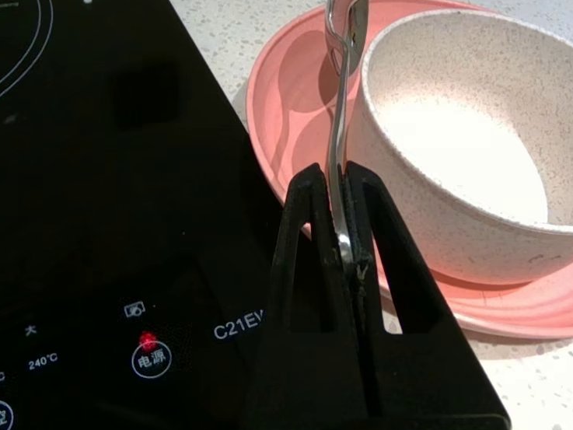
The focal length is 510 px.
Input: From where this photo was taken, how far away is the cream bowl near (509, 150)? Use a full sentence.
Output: The depth of the cream bowl near (509, 150) is 23.8 cm.
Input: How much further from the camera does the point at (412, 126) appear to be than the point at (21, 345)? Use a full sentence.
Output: Seen from the camera, the point at (412, 126) lies further off than the point at (21, 345) by about 8.3 cm.
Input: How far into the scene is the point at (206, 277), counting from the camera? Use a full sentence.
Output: From where the picture was taken, the point at (206, 277) is about 17.8 cm away.
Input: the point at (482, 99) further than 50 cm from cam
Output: No.
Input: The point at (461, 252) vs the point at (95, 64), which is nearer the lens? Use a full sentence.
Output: Of the point at (461, 252) and the point at (95, 64), nearest the camera position is the point at (461, 252).
